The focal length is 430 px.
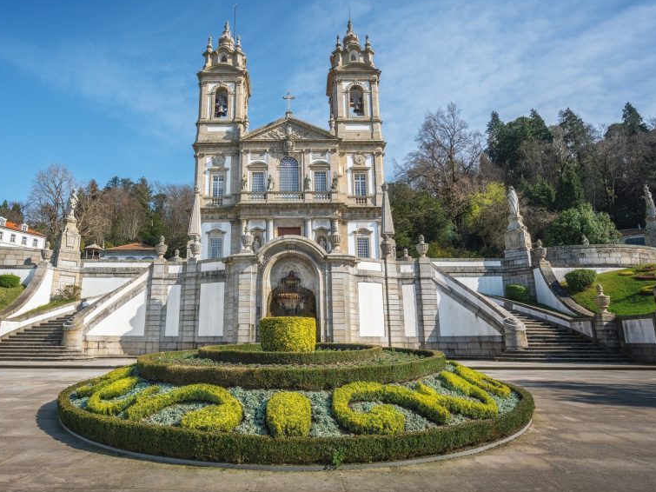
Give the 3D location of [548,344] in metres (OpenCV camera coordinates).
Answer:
(9.60, 4.30, 20.09)

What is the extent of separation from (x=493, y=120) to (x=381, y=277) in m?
67.5

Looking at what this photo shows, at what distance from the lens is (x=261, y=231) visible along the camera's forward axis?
33.8 meters

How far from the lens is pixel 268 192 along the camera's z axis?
113 feet

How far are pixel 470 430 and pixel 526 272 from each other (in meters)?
22.5

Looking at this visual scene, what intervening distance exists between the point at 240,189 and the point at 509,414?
3127cm

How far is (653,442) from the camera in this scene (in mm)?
7065

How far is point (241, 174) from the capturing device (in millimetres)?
36163

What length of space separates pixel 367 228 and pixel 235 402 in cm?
2960

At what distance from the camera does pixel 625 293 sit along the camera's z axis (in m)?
24.3

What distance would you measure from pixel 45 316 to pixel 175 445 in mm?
20154

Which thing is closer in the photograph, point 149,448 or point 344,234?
point 149,448

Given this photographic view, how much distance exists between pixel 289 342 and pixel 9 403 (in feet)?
20.6

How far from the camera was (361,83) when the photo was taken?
132 ft

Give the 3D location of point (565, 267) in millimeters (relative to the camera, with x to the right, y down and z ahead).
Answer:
(14262, 1233, 27679)

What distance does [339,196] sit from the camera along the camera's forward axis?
34.7 metres

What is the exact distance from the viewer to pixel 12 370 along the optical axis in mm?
14811

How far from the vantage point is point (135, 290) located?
21088 mm

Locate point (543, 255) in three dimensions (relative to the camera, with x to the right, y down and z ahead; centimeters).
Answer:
(1241, 48, 2637)

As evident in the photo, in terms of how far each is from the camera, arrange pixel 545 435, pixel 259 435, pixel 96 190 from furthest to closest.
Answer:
pixel 96 190 > pixel 545 435 > pixel 259 435

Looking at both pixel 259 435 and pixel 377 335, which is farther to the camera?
pixel 377 335

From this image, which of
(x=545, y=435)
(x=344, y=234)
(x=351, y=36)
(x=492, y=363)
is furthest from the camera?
(x=351, y=36)

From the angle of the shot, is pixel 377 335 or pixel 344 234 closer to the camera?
pixel 377 335
